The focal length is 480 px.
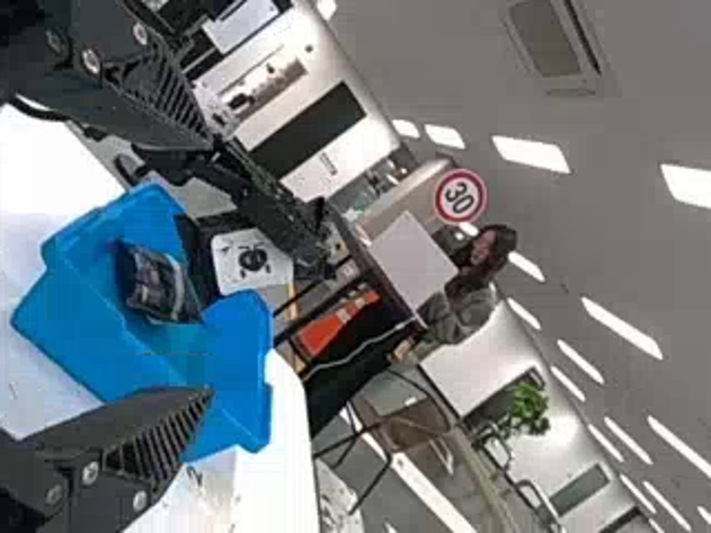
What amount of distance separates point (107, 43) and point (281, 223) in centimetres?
24.1

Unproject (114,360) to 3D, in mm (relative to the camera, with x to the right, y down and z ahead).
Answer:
(-180, 71, 369)

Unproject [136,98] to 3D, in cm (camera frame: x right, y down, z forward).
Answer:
(-6.8, -5.2, 15.2)

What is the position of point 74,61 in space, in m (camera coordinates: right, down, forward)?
(-0.072, -0.053, 0.126)

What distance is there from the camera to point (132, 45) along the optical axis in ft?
0.49

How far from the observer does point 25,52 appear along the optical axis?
0.375 ft

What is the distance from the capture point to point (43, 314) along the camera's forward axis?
0.35 metres

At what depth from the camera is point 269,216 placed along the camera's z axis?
0.37 m

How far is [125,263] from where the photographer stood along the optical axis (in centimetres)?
49.6

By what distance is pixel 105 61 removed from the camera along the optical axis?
0.14 metres

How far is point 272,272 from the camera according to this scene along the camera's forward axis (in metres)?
0.40

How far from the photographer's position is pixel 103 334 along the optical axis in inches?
14.14

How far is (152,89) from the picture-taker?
16.2 cm
